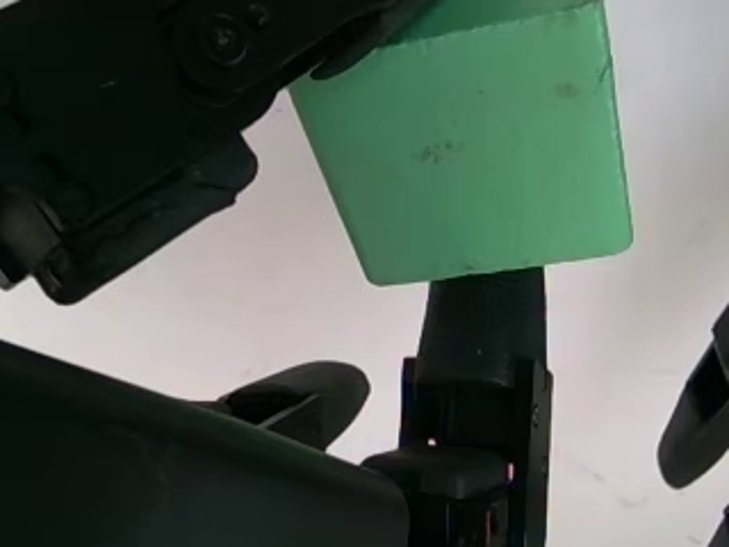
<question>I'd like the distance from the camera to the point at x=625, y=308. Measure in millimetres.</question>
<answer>441 millimetres.</answer>
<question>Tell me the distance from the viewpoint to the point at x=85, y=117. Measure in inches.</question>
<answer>3.2 inches.</answer>
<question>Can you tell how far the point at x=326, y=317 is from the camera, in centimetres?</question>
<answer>41.9 centimetres.</answer>
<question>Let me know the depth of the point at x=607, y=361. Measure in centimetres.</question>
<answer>47.3 centimetres.</answer>
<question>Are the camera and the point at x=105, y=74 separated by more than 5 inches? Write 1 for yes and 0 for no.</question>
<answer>0</answer>
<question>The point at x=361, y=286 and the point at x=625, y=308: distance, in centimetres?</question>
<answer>13.4 centimetres.</answer>
